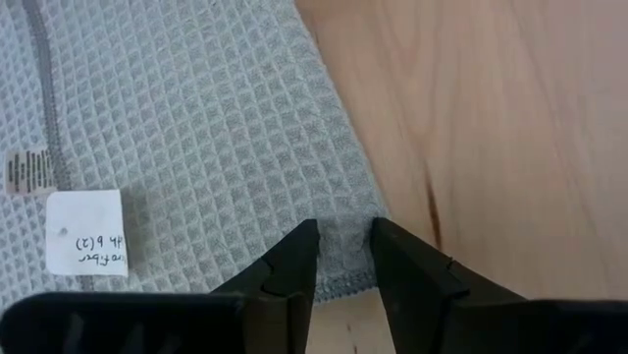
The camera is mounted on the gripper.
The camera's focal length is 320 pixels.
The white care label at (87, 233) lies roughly 103 mm from the fingertips.
